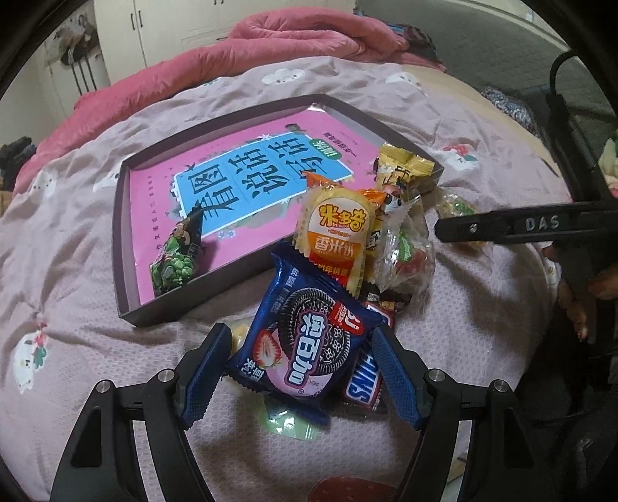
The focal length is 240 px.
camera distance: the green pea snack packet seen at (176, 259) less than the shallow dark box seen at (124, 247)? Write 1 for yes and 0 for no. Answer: 1
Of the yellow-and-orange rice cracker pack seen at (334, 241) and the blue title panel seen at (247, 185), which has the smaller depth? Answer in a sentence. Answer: Checking the yellow-and-orange rice cracker pack seen at (334, 241) against the blue title panel seen at (247, 185), the one with less depth is the yellow-and-orange rice cracker pack.
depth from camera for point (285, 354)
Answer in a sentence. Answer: The range from the camera to point (285, 354) is 9.9 centimeters.
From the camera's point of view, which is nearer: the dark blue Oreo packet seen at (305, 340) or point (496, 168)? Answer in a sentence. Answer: Looking at the dark blue Oreo packet seen at (305, 340) and point (496, 168), the camera sits closer to the dark blue Oreo packet seen at (305, 340).
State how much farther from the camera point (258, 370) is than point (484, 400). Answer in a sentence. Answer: Point (258, 370) is farther from the camera than point (484, 400) by 3.7 centimeters.
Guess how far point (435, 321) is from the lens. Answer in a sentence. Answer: Point (435, 321) is at a depth of 14.4 centimeters.
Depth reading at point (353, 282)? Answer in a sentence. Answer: From where the picture was taken, point (353, 282) is about 13.2 centimeters away.
